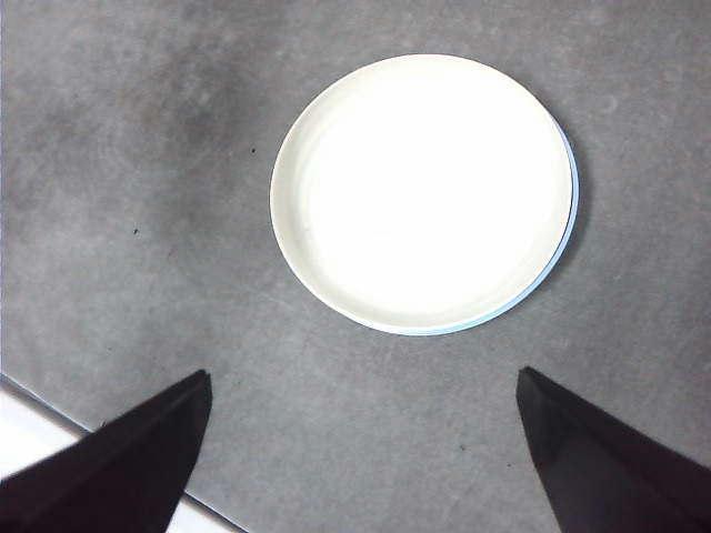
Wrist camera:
Input: How far apart are the surface at 317,438 and the surface at 560,92 in real space, point to point?
Output: 30.2 centimetres
Input: Quick one: depth of the surface at 444,324?
Output: 32.0 centimetres
Input: How distant is the surface at 477,338 from the surface at 444,324?
Output: 2.8 centimetres
Input: Find out if the surface at 317,438 is farther than 82 centimetres from the camera
Reply YES or NO.
Output: NO
Input: Which object, the surface at 592,382 or the surface at 294,181, has more distance to the camera?
Output: the surface at 294,181
Input: In the actual world, the surface at 448,270 is how far from the surface at 592,382?
Output: 11.3 centimetres
Input: What's the depth of the surface at 448,270 in this frame?
Output: 34.6 centimetres
